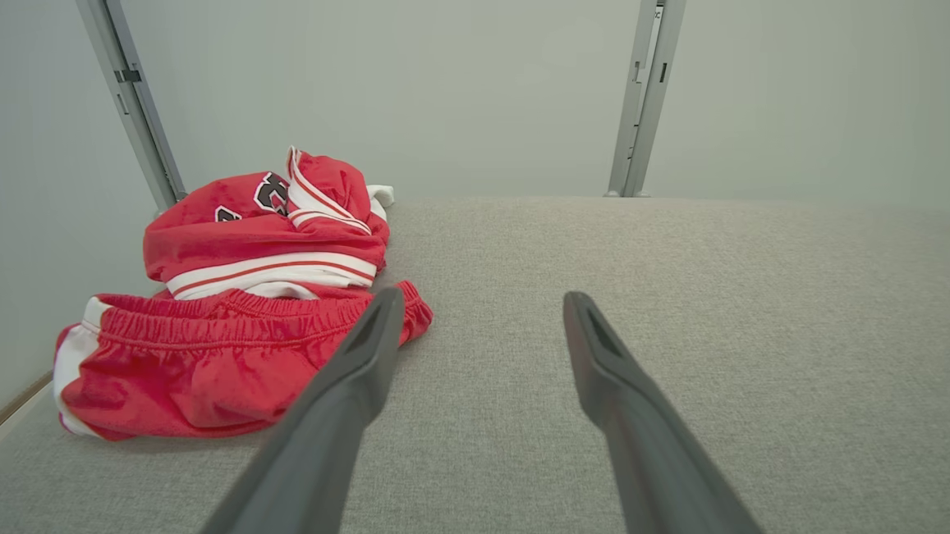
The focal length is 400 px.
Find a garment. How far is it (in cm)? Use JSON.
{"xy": [195, 367], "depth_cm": 21.1}
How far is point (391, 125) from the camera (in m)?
0.820
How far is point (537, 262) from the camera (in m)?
0.368
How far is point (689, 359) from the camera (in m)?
0.272
